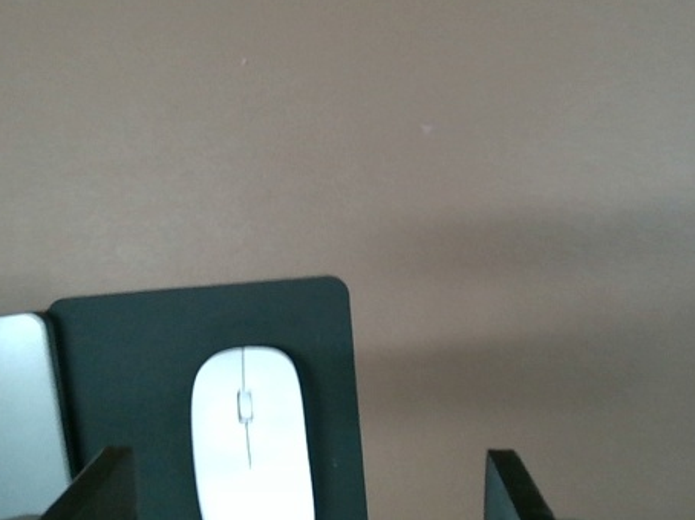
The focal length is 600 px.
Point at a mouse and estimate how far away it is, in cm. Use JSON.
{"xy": [253, 473], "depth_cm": 30.5}
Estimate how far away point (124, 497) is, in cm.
14.3
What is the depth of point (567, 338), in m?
0.318
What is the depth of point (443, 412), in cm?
32.0
